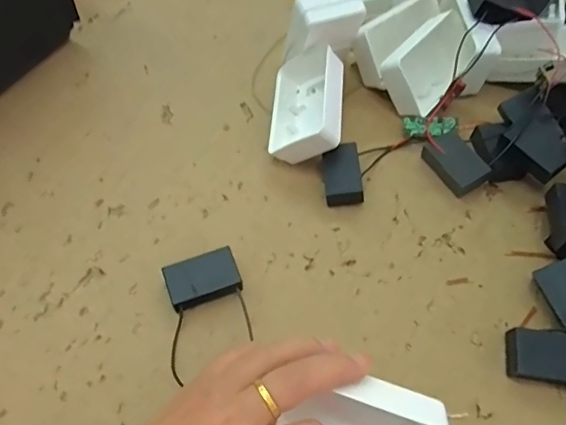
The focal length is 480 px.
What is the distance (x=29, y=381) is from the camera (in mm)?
292

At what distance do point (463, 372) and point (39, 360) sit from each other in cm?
26.8

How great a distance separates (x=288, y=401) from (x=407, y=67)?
32.3cm

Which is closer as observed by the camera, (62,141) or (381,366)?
(381,366)

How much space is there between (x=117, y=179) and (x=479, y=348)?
29.1 centimetres

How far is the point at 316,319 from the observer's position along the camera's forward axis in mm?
321

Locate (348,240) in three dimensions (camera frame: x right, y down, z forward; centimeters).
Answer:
(4.8, 2.0, 35.3)

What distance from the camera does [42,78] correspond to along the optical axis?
1.433ft

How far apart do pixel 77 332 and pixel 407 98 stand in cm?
31.3

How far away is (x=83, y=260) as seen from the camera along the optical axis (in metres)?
0.336

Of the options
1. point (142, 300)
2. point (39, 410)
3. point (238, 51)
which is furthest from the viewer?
point (238, 51)

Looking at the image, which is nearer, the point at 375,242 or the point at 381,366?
the point at 381,366

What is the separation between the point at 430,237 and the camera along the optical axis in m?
0.358

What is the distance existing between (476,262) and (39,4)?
0.400m

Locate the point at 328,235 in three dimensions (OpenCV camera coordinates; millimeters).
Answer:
(34, 17, 355)

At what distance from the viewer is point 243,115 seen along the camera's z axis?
41.7cm

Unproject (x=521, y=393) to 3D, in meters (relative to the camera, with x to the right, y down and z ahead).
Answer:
(0.148, 0.112, 0.296)

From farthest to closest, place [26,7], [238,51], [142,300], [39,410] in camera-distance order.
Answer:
[238,51] > [26,7] > [142,300] > [39,410]

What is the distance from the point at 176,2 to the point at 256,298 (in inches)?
13.90

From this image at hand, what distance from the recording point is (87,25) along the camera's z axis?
479 mm

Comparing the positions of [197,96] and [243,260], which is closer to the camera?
[243,260]

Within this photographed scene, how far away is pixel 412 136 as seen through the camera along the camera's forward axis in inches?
15.80

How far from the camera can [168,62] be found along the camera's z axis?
45.8 centimetres
